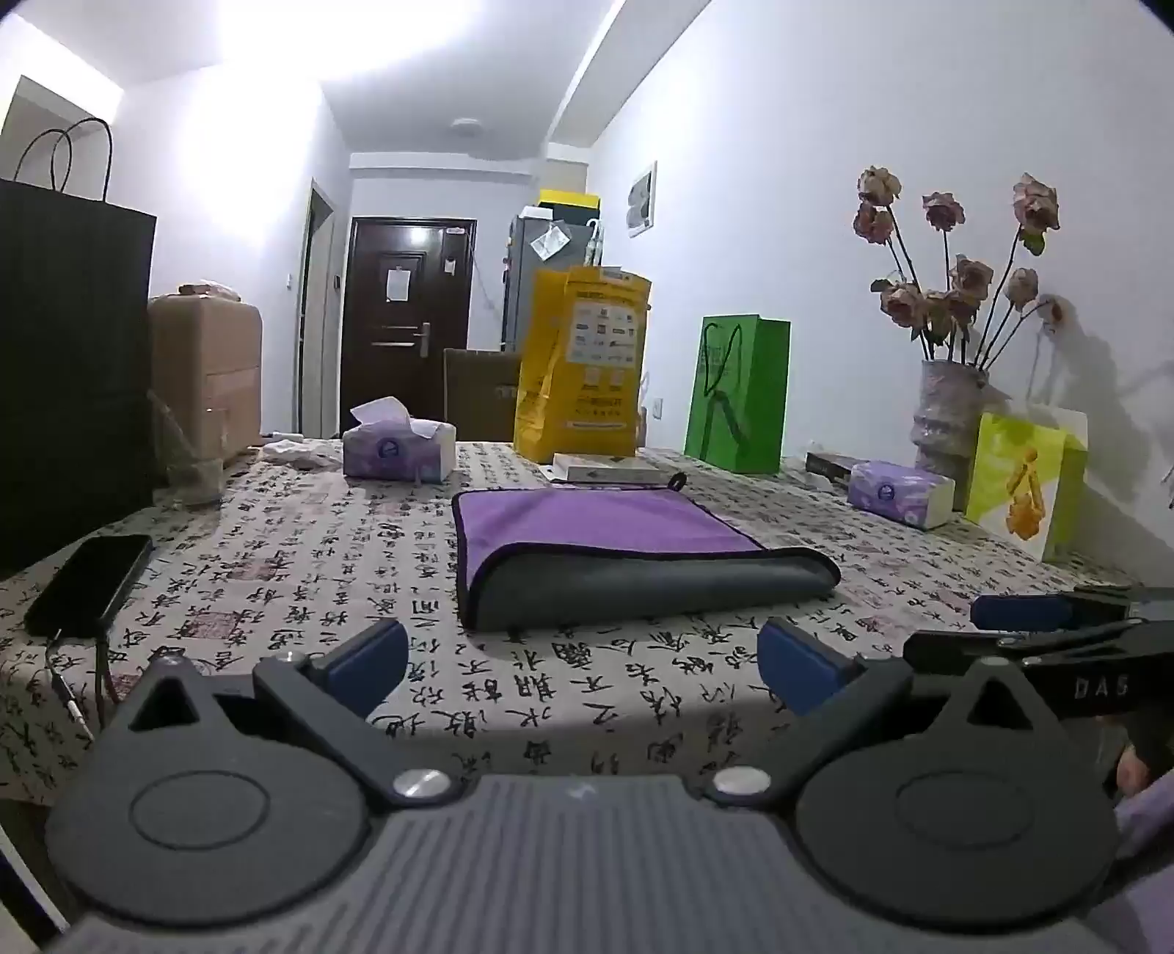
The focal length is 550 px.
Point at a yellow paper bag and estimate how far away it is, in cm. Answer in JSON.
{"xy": [585, 339], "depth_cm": 78.1}
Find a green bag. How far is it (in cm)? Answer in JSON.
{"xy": [739, 385], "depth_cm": 87.6}
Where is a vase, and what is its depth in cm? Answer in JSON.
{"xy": [947, 412], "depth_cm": 71.6}
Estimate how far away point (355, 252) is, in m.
4.316
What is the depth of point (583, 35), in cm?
221.6
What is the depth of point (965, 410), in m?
0.694
